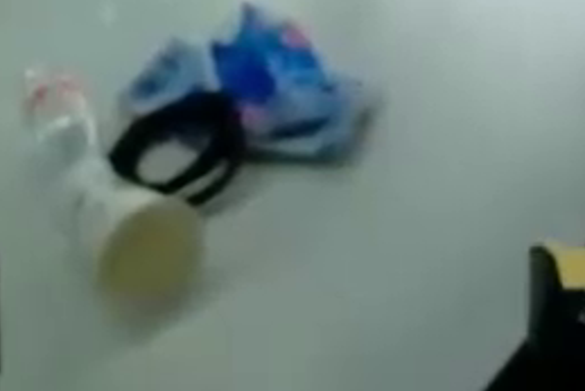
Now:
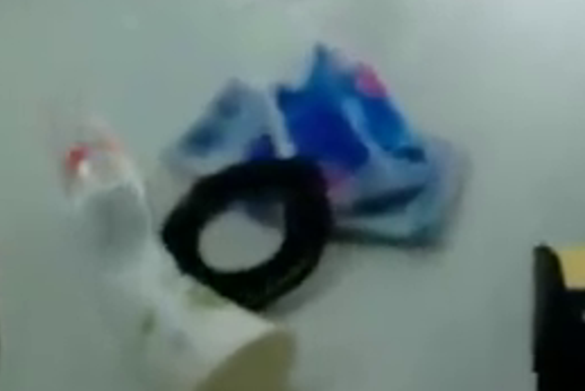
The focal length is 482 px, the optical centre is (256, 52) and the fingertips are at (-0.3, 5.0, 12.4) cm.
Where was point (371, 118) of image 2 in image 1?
[290, 63]
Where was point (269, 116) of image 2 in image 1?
[204, 66]
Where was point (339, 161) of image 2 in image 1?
[255, 95]
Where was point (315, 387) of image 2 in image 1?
[223, 276]
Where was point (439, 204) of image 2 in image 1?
[344, 128]
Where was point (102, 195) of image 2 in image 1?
[60, 131]
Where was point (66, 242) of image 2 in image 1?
[31, 180]
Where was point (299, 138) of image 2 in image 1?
[224, 80]
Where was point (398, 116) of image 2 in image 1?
[317, 61]
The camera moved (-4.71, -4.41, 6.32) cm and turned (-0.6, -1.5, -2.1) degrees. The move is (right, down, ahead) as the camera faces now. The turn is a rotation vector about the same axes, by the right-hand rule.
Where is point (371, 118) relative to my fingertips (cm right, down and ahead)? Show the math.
Same point in image 1: (290, 63)
Lens distortion: small
Corrected for the turn = (290, 63) rotated by (0.6, 1.5, 2.1) degrees = (302, 59)
Disparity in x = 302 - 371 = -69 px
Pixels from centre = 302 - 256 = 46 px
Depth = (focal length * move right - pixels from centre * move ahead) / disparity = (482 * (-4.71) - 46 * 6.32) / (-69) = (-2270.22 - 290.72) / (-69) = -2560.94 / (-69) = 37.1 cm
Right of the camera ~ 9.1 cm
Down from the camera ~ 5.2 cm
From the fingertips = (right, down, depth) - fingertips = (9.1, 5.2, 37.1) - (-0.3, 5.0, 12.4) = (9.4, 0.2, 24.7) cm
Between the fingers? no
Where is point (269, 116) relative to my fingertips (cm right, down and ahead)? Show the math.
Same point in image 1: (204, 66)
Lens distortion: small
Corrected for the turn = (204, 66) rotated by (0.6, 1.5, 2.1) degrees = (216, 59)
Disparity in y = 59 - 116 = -57 px
Pixels from centre = 59 - 52 = 7 px
Depth = (focal length * move down - pixels from centre * move ahead) / disparity = (482 * (-4.41) - 7 * 6.32) / (-57) = (-2125.62 - 44.24) / (-57) = -2169.86 / (-57) = 38.1 cm
Right of the camera = (x - centre x) * depth / focal length = (269 - 256) * 38.1 / 482 = 1.0 cm
Down from the camera = (y - centre y) * depth / focal length = (116 - 52) * 38.1 / 482 = 5.1 cm
From the fingertips = (right, down, depth) - fingertips = (1.0, 5.1, 38.1) - (-0.3, 5.0, 12.4) = (1.3, 0.1, 25.7) cm
Between the fingers? no
